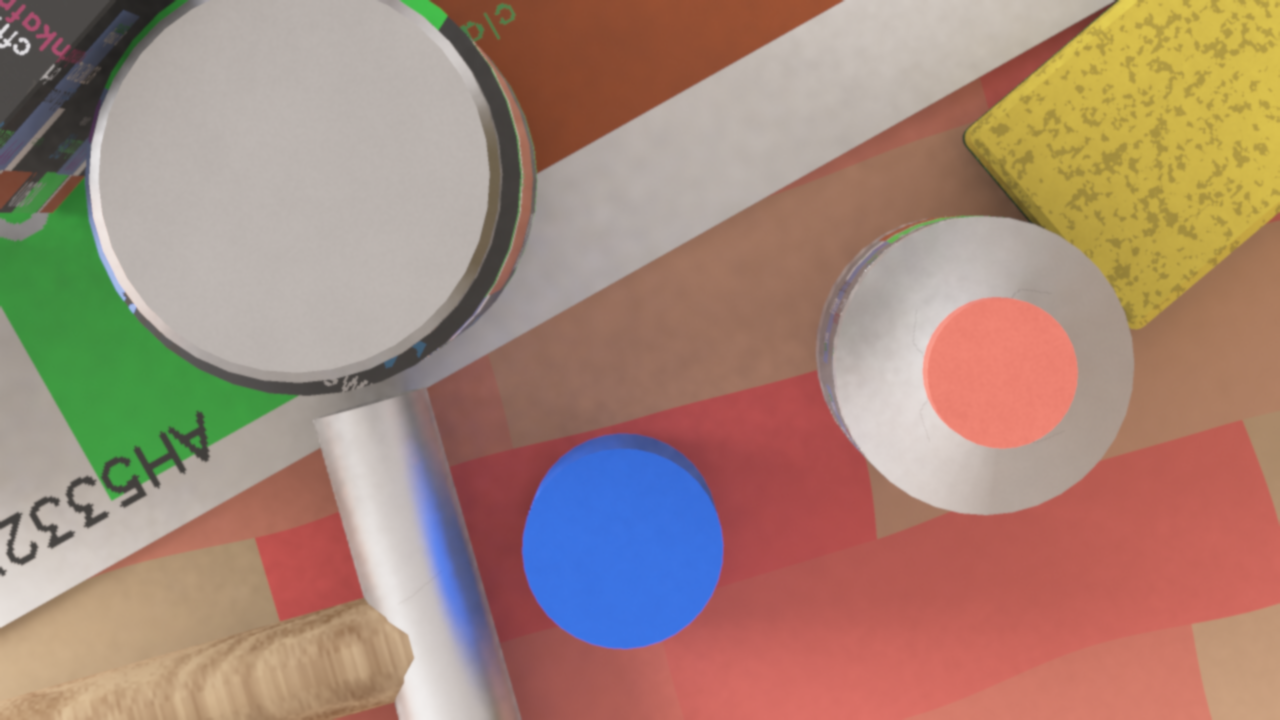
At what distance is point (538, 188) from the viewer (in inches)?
34.93

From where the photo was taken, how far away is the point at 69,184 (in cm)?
87.4

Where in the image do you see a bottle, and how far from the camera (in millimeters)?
(976, 361), 764 millimeters

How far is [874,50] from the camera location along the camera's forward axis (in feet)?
2.907

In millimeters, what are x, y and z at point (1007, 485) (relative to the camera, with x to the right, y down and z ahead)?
(76, 26, 794)

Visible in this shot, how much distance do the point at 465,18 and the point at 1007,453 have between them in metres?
0.183

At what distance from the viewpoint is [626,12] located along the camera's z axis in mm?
886

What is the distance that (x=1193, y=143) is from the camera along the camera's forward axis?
2.832 feet

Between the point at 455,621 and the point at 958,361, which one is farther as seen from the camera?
the point at 455,621

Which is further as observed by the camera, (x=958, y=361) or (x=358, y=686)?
(x=358, y=686)

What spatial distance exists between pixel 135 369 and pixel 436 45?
0.598 feet

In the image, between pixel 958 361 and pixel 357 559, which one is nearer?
pixel 958 361

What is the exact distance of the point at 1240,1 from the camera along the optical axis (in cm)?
86.2

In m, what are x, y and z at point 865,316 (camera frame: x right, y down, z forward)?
(0.047, -0.009, 0.797)

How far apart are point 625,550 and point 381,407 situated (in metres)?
0.070

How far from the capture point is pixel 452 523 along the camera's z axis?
0.870m

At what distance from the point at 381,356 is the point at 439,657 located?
0.468 feet

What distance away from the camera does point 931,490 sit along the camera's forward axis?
31.47 inches
